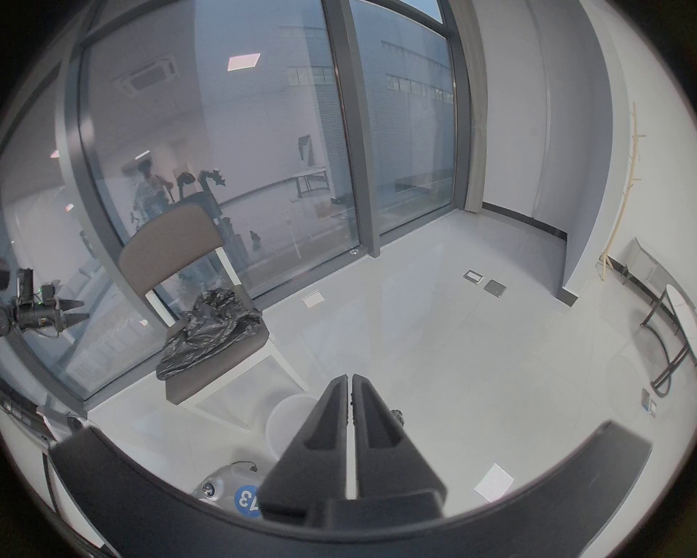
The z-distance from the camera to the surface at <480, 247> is 1.4 m.
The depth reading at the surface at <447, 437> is 0.5 m.
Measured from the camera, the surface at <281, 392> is 0.8 m away.
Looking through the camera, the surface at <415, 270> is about 1.3 m away.
